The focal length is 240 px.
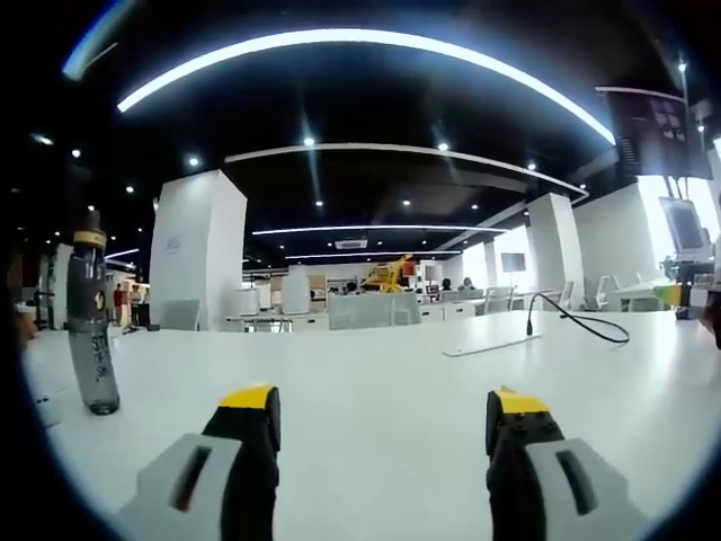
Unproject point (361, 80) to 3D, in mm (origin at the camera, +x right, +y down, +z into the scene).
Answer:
(-174, -1927, 1747)

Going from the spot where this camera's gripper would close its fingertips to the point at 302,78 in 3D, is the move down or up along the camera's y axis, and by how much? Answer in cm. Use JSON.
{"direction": "up", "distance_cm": 197.0}

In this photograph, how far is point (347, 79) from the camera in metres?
1.719

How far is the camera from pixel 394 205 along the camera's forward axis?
4.748 m

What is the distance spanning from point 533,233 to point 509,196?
92.8 centimetres

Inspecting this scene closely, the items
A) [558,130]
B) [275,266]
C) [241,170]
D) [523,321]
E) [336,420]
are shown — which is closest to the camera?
[336,420]

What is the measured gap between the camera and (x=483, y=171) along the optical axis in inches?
133.92

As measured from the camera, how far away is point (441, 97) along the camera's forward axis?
77.56 inches

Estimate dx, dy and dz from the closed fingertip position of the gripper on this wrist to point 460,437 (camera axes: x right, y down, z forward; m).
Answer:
(0.080, 0.103, 0.055)

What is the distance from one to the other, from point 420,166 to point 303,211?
2568 mm

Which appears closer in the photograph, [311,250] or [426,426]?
[426,426]

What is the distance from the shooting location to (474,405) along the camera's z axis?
24.1cm

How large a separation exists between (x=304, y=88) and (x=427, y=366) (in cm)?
260.8

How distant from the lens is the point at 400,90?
1904 millimetres

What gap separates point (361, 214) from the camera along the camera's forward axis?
5.086 metres

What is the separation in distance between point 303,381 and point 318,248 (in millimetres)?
5447

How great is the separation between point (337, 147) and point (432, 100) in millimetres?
1221

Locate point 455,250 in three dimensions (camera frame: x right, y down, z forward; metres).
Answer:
(2.003, -0.676, 5.958)

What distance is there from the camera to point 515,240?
572.0 cm

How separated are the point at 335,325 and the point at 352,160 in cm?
283.4

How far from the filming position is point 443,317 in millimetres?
2513

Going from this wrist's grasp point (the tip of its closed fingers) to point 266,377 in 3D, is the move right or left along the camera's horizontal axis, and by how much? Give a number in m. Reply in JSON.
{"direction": "left", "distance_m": 0.207}

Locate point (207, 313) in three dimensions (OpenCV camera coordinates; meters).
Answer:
(-1.865, 0.404, 2.087)

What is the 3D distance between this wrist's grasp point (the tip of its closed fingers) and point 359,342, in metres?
0.627

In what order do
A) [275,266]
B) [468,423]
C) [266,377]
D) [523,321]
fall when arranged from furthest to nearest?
[275,266], [523,321], [266,377], [468,423]

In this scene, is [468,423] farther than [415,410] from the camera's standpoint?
No

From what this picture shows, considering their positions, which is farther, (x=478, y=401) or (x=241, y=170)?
(x=241, y=170)
